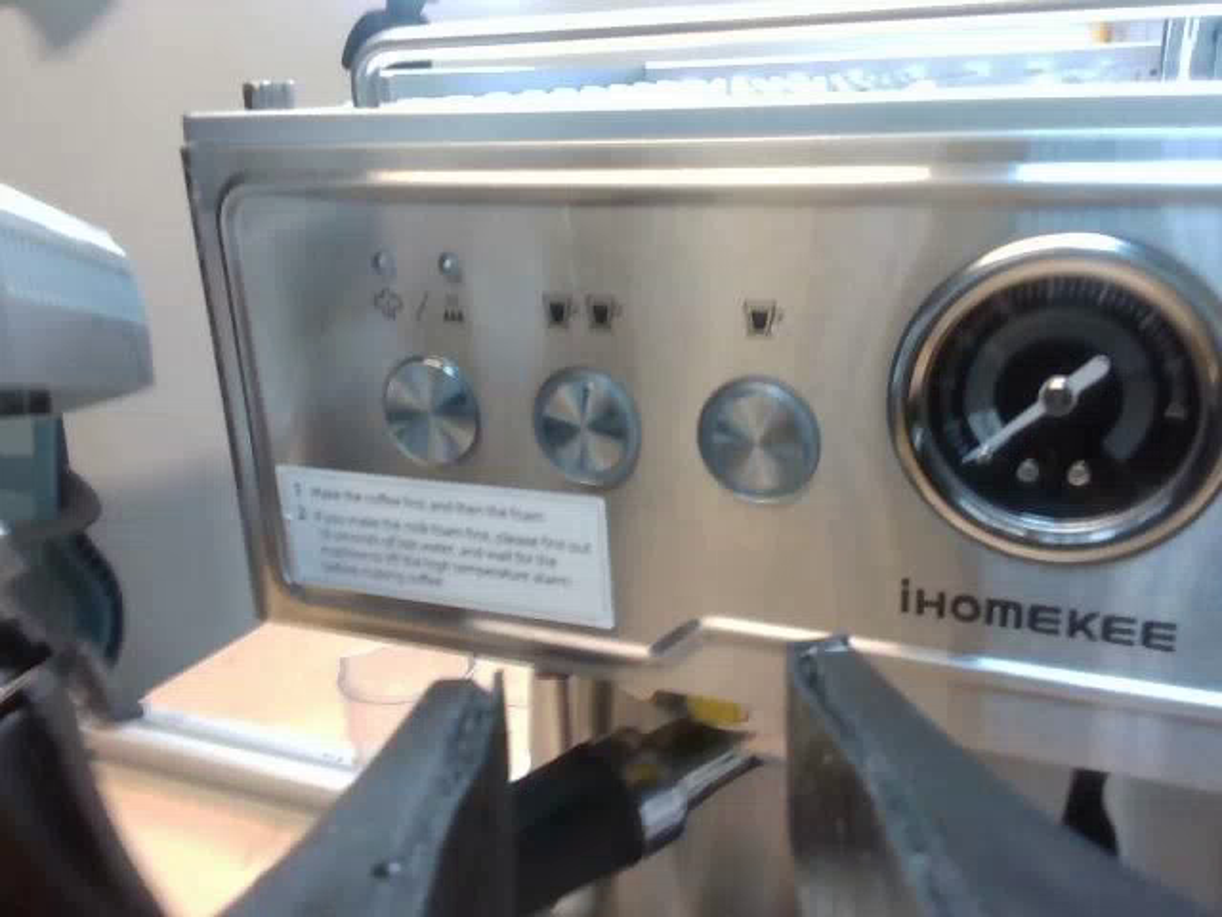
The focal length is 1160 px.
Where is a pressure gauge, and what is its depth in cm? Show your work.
Location: (1058, 381)
Endpoints: (1055, 235), (1055, 560)
Span in the image = 560 - 235 = 325 px
Physical span ≈ 4.8 cm
Distance from the camera = focal length × physical span / span in the image = 1160 × 4.8 / 325 = 17.1 cm
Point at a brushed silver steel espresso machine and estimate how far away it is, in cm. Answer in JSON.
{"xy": [669, 348], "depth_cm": 18.9}
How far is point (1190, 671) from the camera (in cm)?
17.2
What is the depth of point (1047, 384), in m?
0.17
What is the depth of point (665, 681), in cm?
20.9
